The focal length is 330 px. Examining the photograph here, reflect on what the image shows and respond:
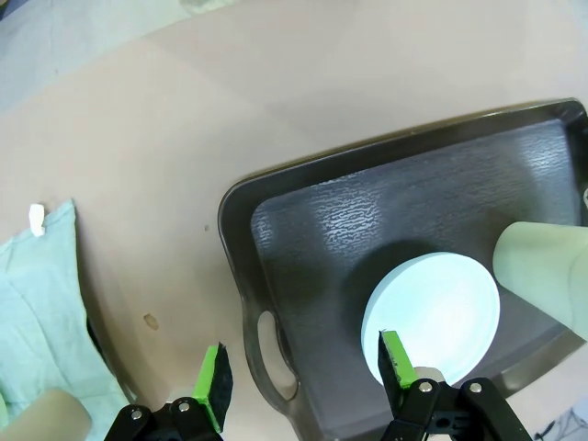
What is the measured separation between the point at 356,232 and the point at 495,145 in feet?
0.568

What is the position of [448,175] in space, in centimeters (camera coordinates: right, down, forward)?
(14.4, -4.7, 27.5)

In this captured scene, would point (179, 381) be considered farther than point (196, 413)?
Yes

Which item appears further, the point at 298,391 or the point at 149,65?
the point at 298,391

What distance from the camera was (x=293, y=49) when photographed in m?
0.242

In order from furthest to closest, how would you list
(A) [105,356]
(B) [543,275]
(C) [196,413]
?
1. (A) [105,356]
2. (B) [543,275]
3. (C) [196,413]

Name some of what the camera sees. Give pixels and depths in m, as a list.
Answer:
- pale green cup (543, 270): 0.203 m
- brown cup (46, 418): 0.211 m

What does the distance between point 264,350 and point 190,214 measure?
12.8 centimetres

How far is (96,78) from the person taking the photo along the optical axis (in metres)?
0.220

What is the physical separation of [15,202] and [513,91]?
1.633 feet

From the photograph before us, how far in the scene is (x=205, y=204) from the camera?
0.818ft

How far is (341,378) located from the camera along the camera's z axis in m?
0.287

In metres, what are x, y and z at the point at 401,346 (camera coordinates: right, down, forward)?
(0.049, 0.051, 0.132)

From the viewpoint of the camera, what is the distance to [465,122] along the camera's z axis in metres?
0.252

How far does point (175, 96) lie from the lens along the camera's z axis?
0.233m

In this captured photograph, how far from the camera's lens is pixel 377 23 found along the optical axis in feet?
0.816

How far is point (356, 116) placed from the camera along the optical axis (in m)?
0.257

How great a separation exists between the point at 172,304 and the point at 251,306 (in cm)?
6.6
